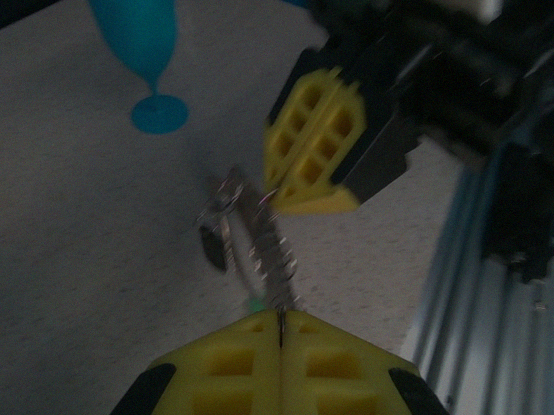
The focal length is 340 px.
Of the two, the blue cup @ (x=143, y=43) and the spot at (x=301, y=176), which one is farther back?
the blue cup @ (x=143, y=43)
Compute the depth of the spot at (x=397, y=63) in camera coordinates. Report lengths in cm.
11.8 cm
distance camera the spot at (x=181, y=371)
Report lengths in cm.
6.2 cm
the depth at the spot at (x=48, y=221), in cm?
35.1 cm
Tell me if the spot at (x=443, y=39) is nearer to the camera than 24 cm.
yes
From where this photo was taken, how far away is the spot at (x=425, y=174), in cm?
43.2 cm
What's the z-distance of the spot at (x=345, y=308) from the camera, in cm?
32.8 cm
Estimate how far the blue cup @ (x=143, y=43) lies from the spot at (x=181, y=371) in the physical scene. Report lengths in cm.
34.8 cm
